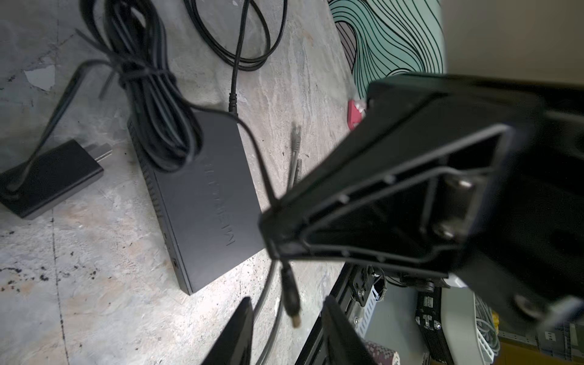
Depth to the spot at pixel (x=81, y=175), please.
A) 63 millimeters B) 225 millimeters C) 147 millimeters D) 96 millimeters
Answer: C
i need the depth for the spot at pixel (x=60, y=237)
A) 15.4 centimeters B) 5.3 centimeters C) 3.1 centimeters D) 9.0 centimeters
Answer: A
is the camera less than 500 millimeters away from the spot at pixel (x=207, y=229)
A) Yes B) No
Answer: A
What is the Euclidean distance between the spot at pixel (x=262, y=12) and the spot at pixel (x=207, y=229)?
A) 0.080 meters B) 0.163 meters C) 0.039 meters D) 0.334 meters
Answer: D
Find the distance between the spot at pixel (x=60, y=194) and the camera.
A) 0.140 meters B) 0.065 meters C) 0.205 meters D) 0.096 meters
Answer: A
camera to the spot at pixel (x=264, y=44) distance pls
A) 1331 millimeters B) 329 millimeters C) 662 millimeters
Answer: B
